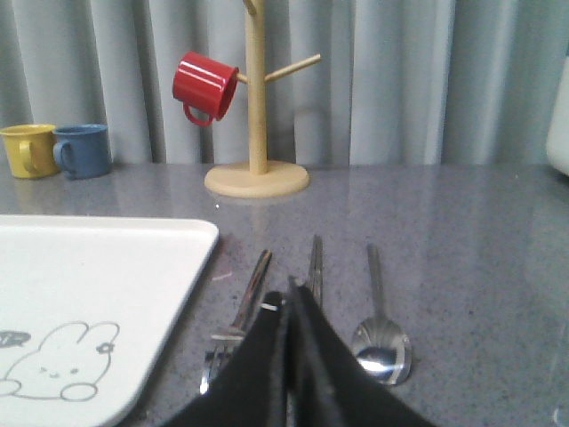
Which border of the frame, left or right, lies nearest the white plate near <95, 289>? left
If the spoon near <380, 342> and the fork near <226, 340> exchange spots in this image, where does the spoon near <380, 342> sit relative to the fork near <226, 340>, right or left? left
Looking from the camera, where would a wedge on the spoon near <380, 342> stop it from drifting sideways into the fork near <226, 340>, right or left? left
A card covers exactly one half of the image, right or left. Which half must it be if the part of the white plate near <95, 289> is showing? right
